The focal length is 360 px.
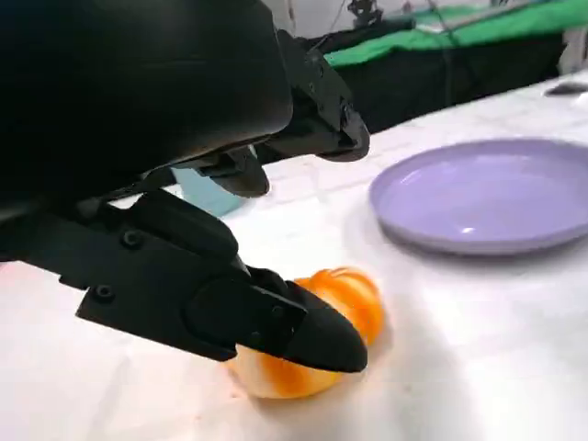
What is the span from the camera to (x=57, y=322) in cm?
35.6

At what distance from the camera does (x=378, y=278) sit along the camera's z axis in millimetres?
293

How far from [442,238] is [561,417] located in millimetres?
131

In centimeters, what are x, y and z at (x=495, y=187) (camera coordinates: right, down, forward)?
(19.0, -3.3, 34.7)

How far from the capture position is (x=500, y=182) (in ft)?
1.154

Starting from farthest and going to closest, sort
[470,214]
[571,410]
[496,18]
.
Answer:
[496,18] → [470,214] → [571,410]

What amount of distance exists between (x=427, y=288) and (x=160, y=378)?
203mm

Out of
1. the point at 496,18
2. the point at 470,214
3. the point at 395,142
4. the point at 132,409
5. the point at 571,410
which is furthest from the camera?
the point at 496,18

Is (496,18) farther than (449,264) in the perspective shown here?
Yes

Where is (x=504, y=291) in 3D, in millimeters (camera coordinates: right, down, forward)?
(140, 48, 244)

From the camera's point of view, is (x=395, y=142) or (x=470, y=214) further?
(x=395, y=142)

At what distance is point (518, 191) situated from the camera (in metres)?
0.329

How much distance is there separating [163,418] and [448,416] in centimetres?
16.7

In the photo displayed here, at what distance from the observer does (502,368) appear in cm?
19.5

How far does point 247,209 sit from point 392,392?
0.331 m

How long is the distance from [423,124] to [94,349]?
577 mm

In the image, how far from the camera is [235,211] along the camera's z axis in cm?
49.2

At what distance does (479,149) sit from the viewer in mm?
394

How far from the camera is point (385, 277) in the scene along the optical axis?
29.1cm

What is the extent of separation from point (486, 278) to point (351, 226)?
148mm

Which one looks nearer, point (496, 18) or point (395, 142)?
point (395, 142)

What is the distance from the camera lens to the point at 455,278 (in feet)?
0.881

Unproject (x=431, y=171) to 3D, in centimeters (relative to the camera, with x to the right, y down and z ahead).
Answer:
(14.9, -5.7, 40.7)
